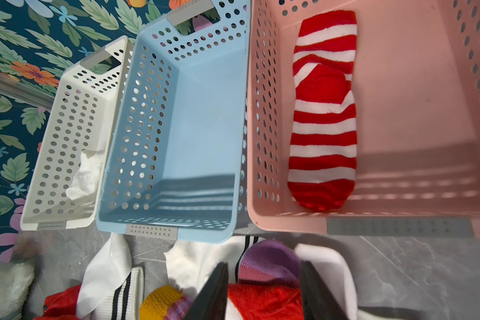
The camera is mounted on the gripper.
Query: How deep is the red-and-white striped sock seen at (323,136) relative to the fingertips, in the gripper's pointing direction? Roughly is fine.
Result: 15 centimetres
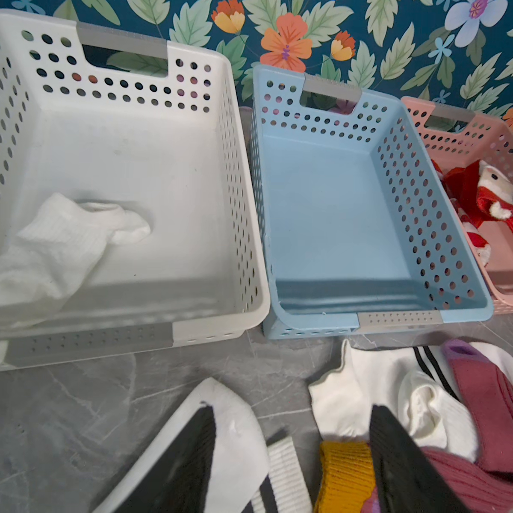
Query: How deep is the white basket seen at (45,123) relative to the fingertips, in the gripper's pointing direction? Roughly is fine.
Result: 27 centimetres
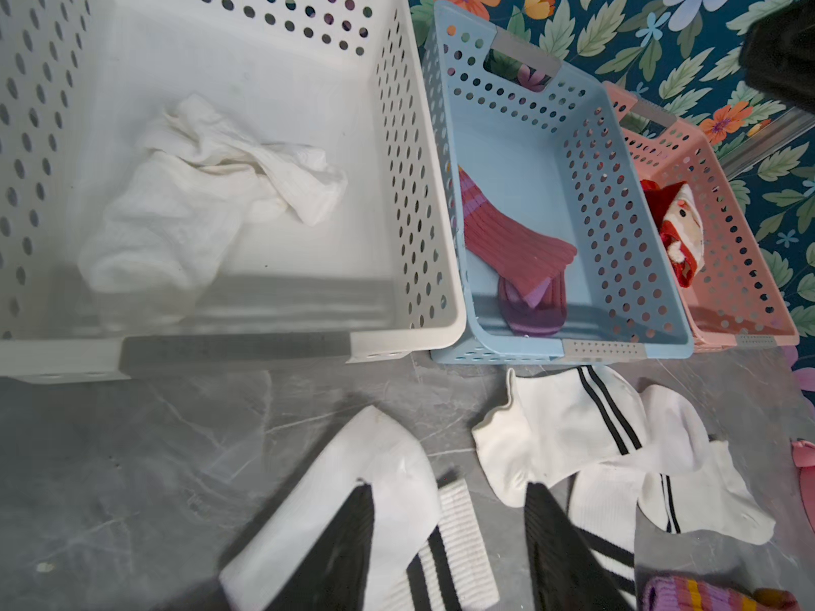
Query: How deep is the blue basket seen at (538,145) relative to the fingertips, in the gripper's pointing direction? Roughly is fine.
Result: 40 centimetres
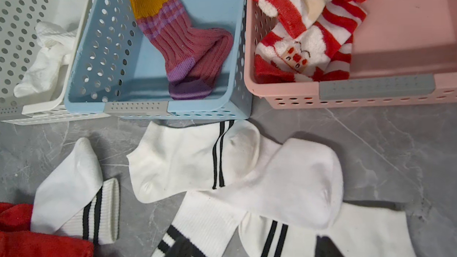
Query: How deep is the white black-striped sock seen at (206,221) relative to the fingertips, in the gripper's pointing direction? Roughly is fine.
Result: 13 centimetres
